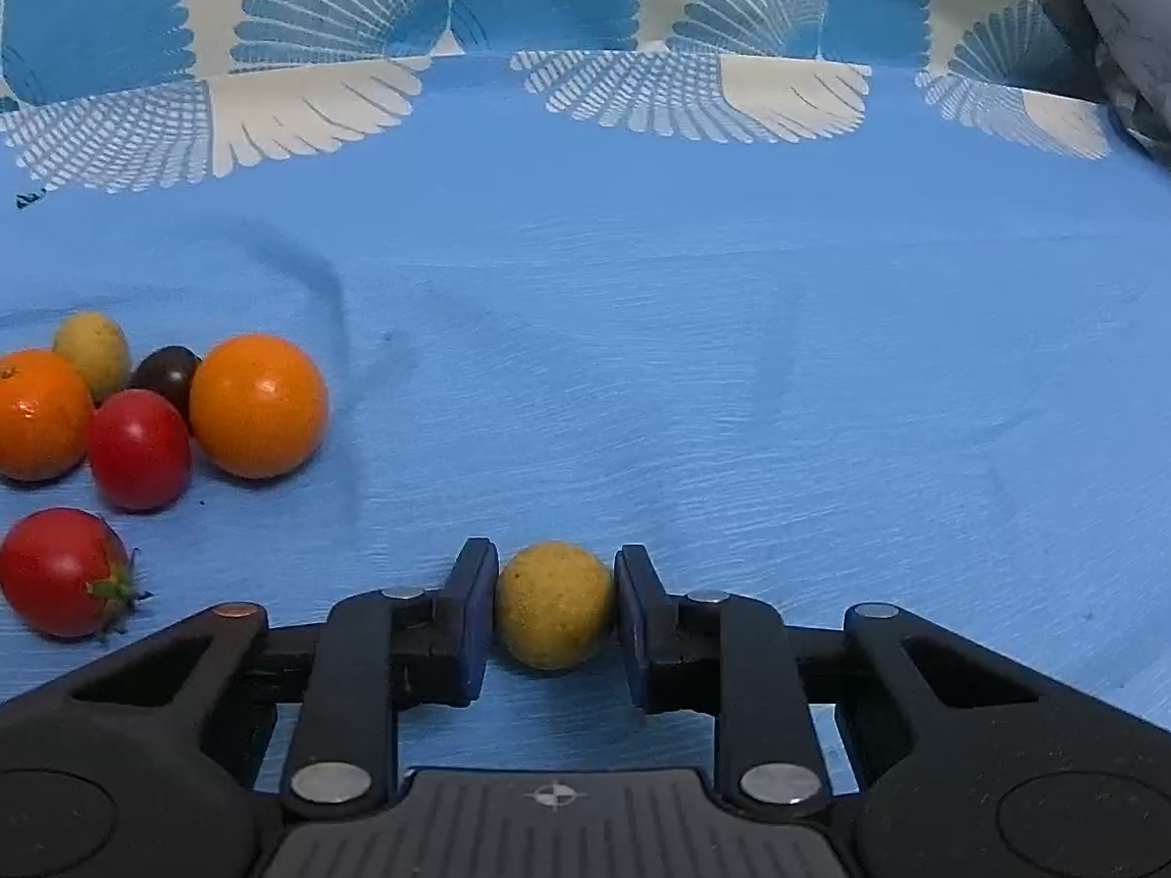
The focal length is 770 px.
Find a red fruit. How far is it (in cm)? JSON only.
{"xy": [137, 434], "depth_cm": 17.0}
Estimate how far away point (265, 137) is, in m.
0.355
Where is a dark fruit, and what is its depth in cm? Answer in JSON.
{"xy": [165, 370], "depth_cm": 19.4}
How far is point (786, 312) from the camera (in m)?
0.264
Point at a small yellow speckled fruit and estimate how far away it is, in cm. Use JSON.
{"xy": [556, 596], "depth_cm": 12.9}
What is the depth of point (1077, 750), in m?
0.053
